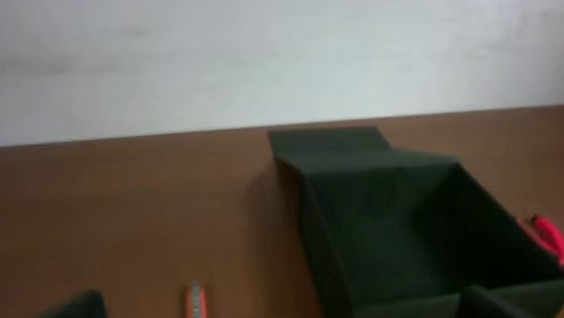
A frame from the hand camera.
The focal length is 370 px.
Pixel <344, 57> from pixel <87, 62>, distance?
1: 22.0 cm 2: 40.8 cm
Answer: 2
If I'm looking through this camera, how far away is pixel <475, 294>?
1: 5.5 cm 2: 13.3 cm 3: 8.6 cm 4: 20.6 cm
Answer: 3
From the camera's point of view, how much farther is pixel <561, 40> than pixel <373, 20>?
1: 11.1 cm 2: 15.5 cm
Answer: 1
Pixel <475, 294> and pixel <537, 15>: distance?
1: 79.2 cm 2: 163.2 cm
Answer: 1
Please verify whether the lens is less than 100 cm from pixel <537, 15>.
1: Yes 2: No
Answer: 1
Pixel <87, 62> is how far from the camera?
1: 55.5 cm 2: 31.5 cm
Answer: 1
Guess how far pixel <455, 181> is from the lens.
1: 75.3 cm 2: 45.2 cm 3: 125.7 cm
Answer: 2
